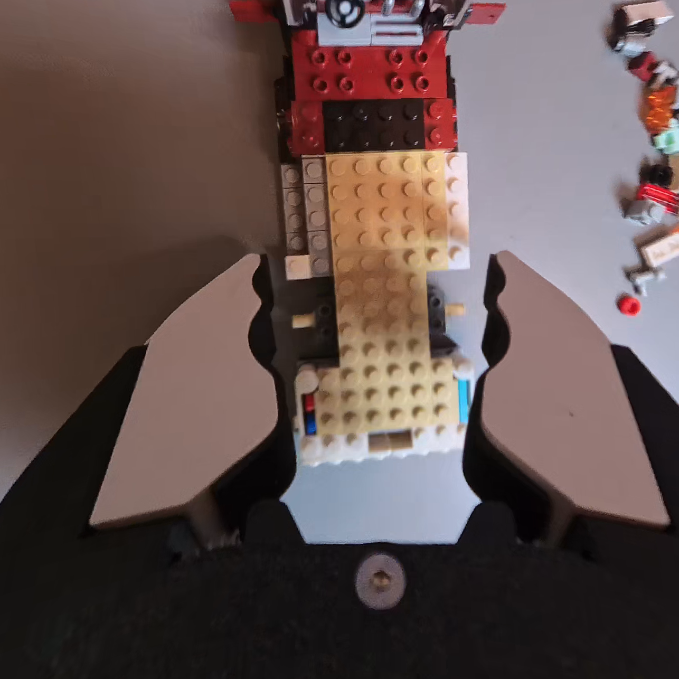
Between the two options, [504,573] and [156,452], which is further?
[156,452]

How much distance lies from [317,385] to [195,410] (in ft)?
0.247

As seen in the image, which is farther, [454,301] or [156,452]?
[454,301]

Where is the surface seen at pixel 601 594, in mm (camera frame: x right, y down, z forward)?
(30, 28, 50)

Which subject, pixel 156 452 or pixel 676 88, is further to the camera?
pixel 676 88

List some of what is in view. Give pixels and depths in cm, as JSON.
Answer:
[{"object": "brick-built truck", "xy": [378, 214], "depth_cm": 13.9}]

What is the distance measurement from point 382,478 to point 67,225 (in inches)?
6.03

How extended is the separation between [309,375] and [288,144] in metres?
0.078

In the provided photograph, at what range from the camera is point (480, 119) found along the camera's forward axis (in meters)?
0.150

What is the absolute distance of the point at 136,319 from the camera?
0.167 m

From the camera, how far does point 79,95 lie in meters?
0.148

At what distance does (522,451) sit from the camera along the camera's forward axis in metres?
0.069

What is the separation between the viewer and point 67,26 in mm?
142

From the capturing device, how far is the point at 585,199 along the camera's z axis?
15.7 centimetres

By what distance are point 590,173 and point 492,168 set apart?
0.041 meters

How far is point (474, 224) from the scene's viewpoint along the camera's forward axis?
6.27 inches

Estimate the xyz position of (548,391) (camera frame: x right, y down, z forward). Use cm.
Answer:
(3.9, 0.9, 7.7)

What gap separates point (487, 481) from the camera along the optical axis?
75mm
